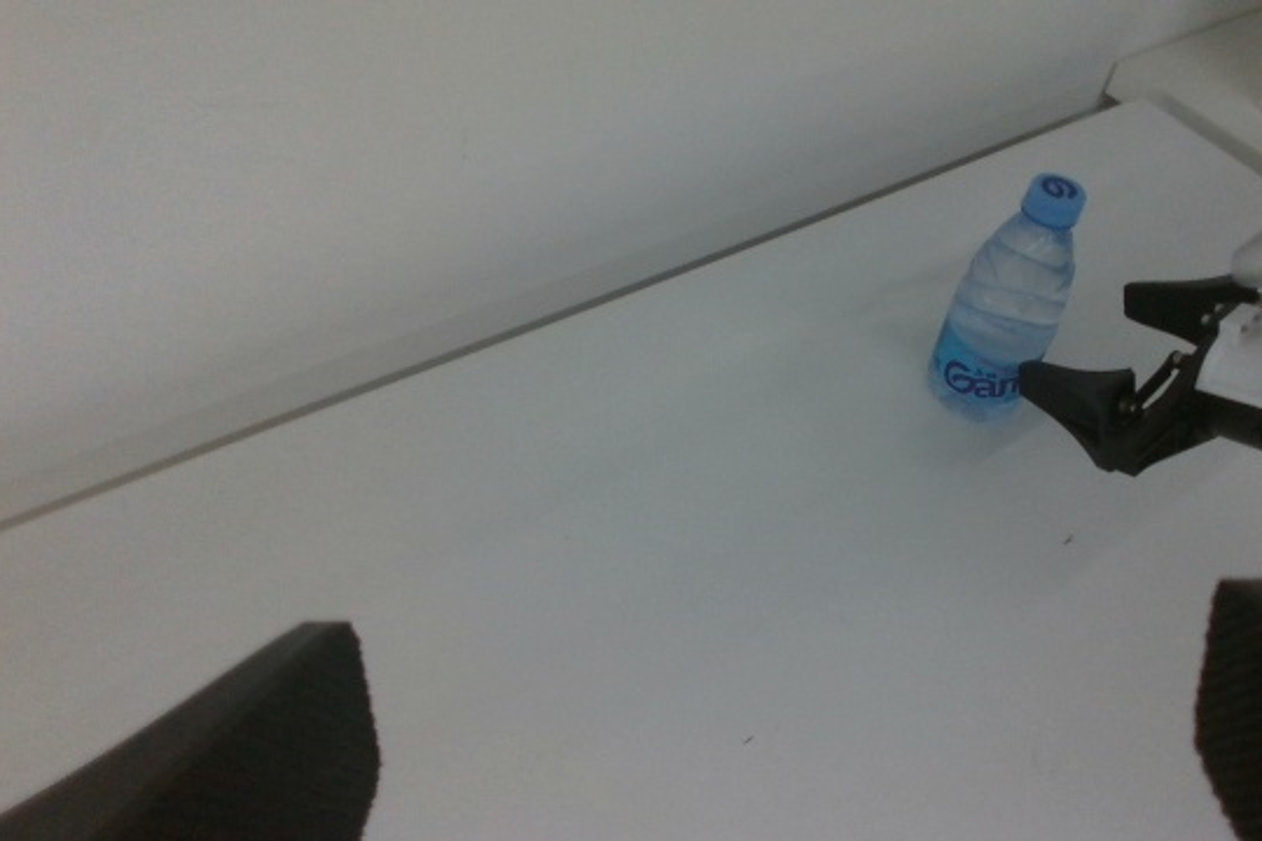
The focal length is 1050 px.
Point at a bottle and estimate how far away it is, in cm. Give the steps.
Position in the image: (1003, 316)
Edges: (956, 411), (1072, 179)
Size in the image = sqrt((1072 - 956)^2 + (411 - 179)^2) = 259 px
Actual size: about 15.7 cm
Depth = focal length * actual size / size in the image = 1050 * 15.7 / 259 = 63.6 cm
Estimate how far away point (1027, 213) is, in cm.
60.5
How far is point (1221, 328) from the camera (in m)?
0.494
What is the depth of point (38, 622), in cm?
51.1
